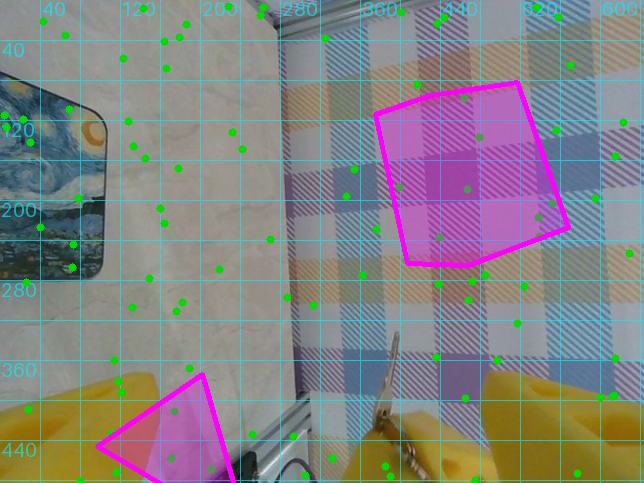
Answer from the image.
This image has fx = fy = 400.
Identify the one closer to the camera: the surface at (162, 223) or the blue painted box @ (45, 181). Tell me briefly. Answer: It's the blue painted box @ (45, 181).
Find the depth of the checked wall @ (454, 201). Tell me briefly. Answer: I'd say 69.0 cm.
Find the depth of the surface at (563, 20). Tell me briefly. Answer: 62.3 cm from the camera.
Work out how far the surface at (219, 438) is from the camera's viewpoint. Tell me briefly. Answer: 52.7 cm, roughly.
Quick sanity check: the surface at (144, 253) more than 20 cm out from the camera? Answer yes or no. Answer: yes
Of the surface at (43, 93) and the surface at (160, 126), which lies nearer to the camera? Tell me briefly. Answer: The surface at (43, 93) is closer.
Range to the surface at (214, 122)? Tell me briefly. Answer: The depth is 56.0 cm.
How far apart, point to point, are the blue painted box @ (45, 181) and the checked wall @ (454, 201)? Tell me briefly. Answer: approx 60.2 cm
